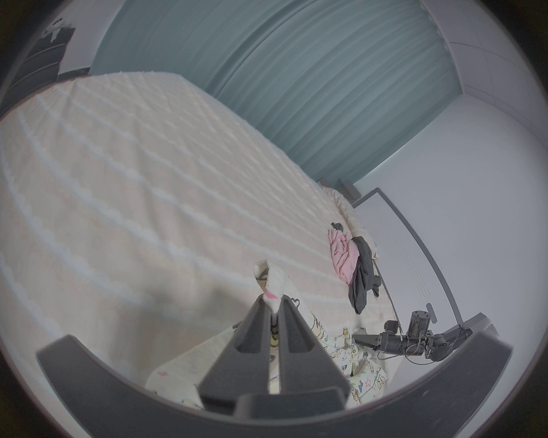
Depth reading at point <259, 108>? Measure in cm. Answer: 106.8 centimeters, roughly.
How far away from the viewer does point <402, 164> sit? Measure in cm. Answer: Point <402, 164> sits about 128.6 centimeters away.
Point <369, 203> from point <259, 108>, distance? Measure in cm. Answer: Looks like 141.8 centimeters.
